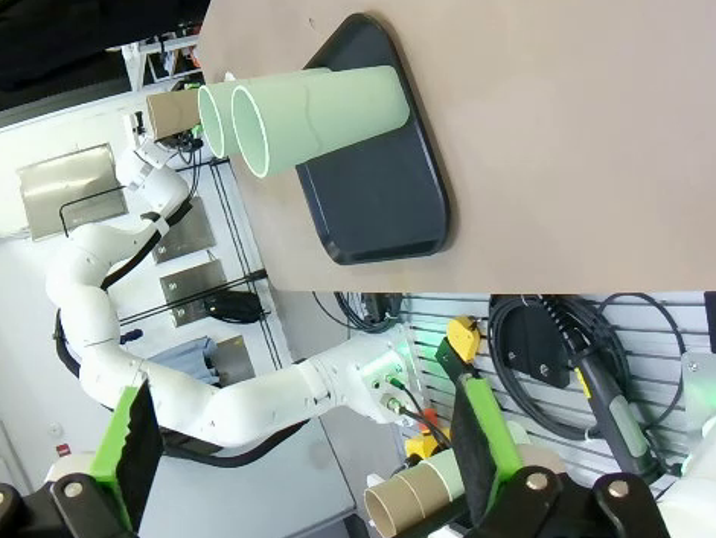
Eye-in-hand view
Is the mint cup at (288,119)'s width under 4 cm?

Nope

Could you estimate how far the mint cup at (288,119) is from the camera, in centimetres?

47.0 cm

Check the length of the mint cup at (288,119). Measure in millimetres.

169 mm

